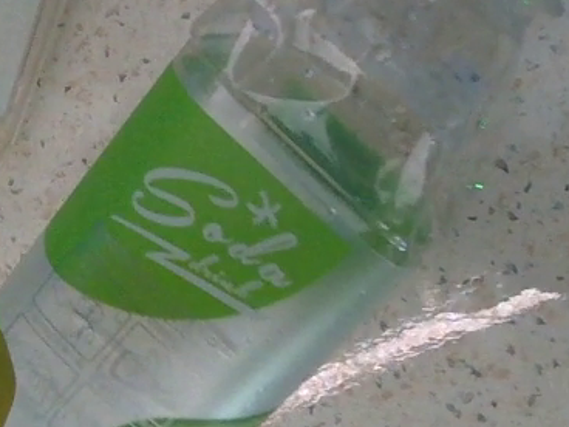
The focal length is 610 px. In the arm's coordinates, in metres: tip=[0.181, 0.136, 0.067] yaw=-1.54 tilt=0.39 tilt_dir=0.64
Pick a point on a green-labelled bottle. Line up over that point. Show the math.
Green-labelled bottle: at (206, 237)
Going straight down, the gripper lands at: (314, 348)
Offset right in the image ≈ -0.016 m
Offset up in the image ≈ 0.019 m
Image right, in the arm's axes = (cos(yaw), sin(yaw)) = (cos(-1.54), sin(-1.54)) = (0.031, -1.000)
Image up, in the arm's axes = (-sin(yaw), cos(yaw)) = (1.000, 0.031)
Move = offset right × image right + offset up × image up = -0.016 × (0.031, -1.000) + 0.019 × (1.000, 0.031) = (0.019, 0.017) m
New position = tip + move = (0.181, 0.136) + (0.019, 0.017) = (0.200, 0.153) m
Length of the move = √(0.019² + 0.017²) = 0.025 m
Lined up already (within 0.02 m)? 0.025 ≥ 0.02, so no
